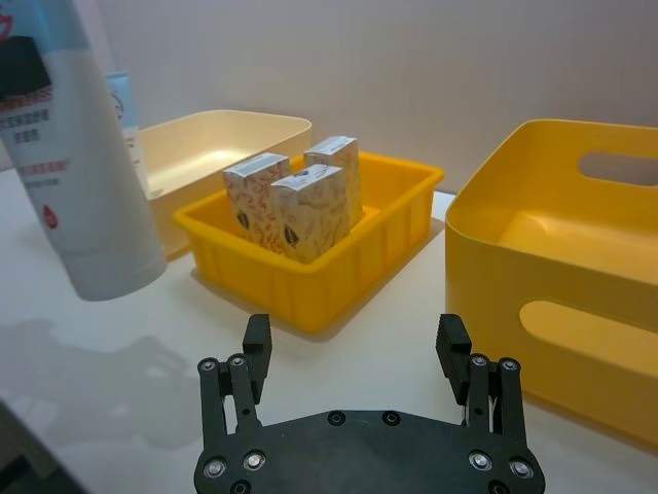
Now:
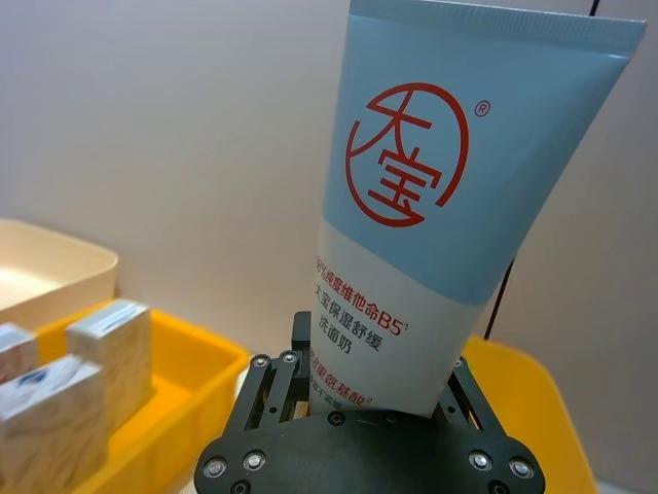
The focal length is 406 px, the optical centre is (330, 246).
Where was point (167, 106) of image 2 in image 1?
out of view
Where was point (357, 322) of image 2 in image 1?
out of view
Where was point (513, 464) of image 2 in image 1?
on the gripper
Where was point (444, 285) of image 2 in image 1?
out of view
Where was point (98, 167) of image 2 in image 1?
[284, 43]
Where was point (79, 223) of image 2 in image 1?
[274, 100]
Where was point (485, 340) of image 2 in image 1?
out of view
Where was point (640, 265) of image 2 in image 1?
out of view
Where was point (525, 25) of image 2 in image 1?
out of view
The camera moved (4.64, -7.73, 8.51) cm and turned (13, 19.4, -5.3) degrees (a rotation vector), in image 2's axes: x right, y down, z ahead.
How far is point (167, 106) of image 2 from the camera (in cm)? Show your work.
Same point in image 1: out of view, so can't triangulate
Estimated depth ~ 45.8 cm
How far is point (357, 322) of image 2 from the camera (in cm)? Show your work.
Same point in image 1: out of view, so can't triangulate
Estimated depth ~ 11.1 cm
